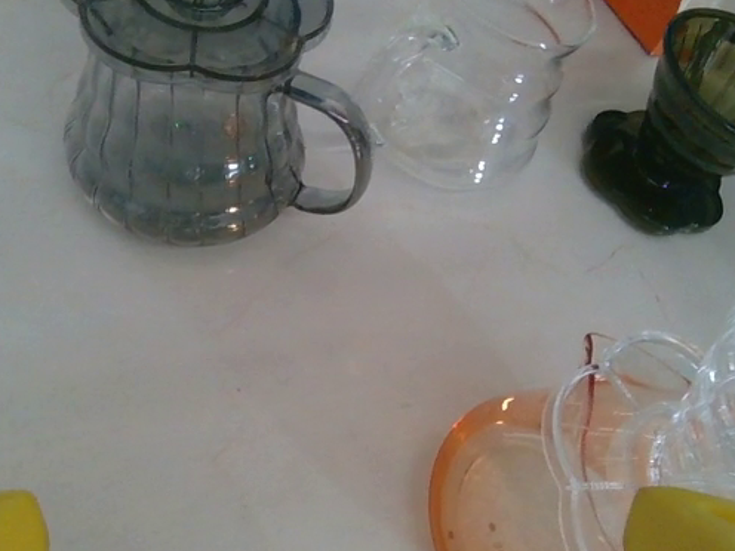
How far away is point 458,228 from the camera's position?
31.9 cm

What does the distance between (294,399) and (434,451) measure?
0.215 feet

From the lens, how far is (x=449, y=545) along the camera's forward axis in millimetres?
232

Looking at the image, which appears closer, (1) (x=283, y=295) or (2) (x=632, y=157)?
(1) (x=283, y=295)

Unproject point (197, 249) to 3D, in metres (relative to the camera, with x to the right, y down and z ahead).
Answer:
(-0.079, -0.012, 0.266)

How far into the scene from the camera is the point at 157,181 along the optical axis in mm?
230

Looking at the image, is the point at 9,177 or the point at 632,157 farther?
the point at 632,157

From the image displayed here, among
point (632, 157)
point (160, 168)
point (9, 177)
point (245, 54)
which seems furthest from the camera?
point (632, 157)

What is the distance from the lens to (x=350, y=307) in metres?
0.276

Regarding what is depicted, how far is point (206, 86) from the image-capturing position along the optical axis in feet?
0.641

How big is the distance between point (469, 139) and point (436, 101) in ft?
0.095

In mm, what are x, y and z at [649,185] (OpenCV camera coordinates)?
(168, -53, 362)

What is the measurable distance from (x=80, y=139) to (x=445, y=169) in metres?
0.189

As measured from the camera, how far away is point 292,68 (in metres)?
0.202

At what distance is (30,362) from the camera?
220 millimetres

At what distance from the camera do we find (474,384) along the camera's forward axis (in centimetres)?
27.5

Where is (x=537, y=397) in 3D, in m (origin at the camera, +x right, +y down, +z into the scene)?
(0.081, 0.059, 0.282)

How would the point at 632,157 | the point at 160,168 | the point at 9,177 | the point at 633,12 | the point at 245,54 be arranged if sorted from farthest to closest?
the point at 633,12 > the point at 632,157 > the point at 9,177 > the point at 160,168 > the point at 245,54

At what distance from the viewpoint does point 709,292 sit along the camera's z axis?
13.88 inches

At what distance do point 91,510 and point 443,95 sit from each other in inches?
10.72

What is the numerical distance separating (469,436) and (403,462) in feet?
0.108

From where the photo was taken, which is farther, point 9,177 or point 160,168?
point 9,177

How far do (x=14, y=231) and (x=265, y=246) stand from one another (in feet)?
0.364
